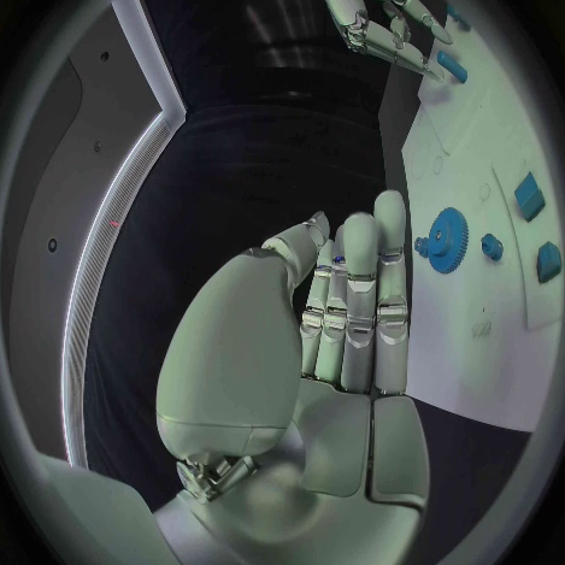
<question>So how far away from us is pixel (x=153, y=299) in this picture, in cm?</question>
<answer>69.6 centimetres</answer>
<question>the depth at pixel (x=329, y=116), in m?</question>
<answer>0.783 metres</answer>
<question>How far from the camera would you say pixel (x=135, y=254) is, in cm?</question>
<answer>75.1 centimetres</answer>
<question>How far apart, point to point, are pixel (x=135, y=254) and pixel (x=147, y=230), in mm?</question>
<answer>138 millimetres</answer>
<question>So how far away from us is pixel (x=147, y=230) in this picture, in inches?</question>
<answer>30.5 inches</answer>
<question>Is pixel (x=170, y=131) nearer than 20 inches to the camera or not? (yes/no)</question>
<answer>no</answer>
